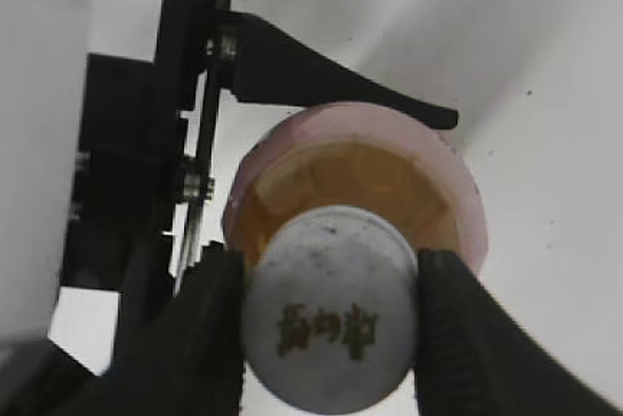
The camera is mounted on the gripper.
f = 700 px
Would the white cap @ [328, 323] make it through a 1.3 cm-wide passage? Nope
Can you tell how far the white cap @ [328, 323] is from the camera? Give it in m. 0.094 m
